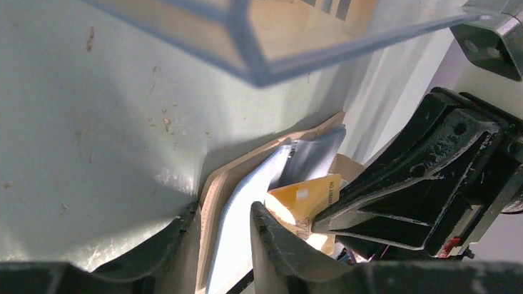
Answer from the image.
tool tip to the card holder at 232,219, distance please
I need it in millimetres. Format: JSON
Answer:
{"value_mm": 33}
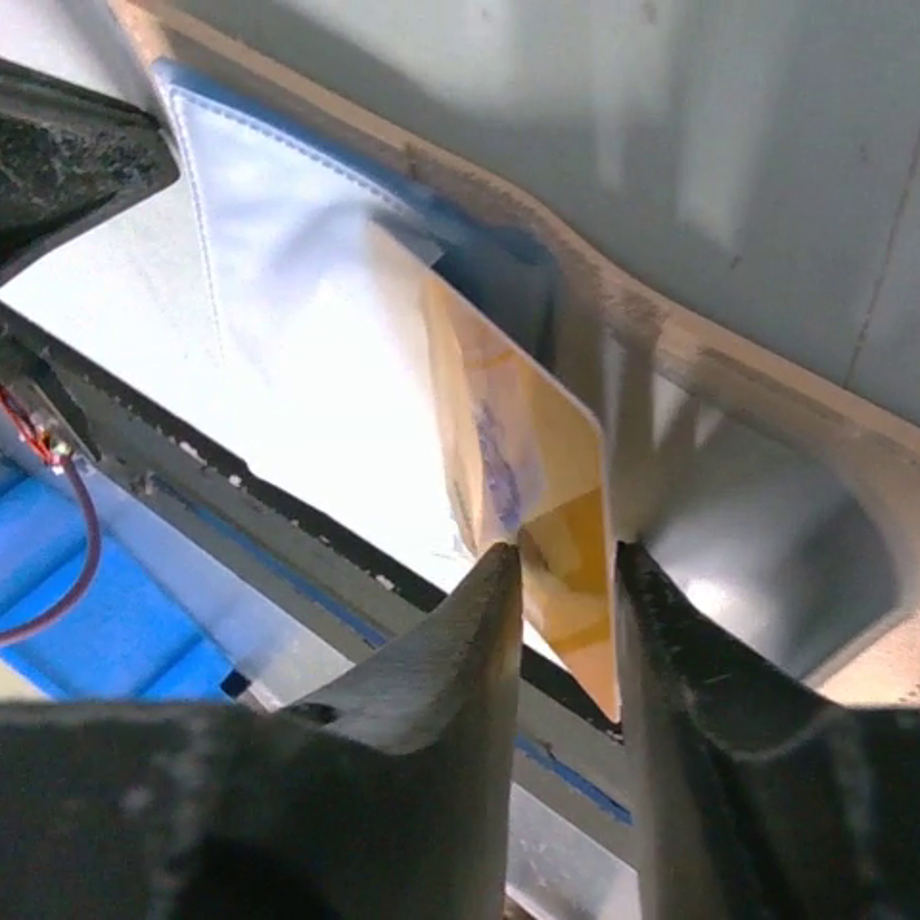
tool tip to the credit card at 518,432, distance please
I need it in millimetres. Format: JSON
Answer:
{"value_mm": 29}
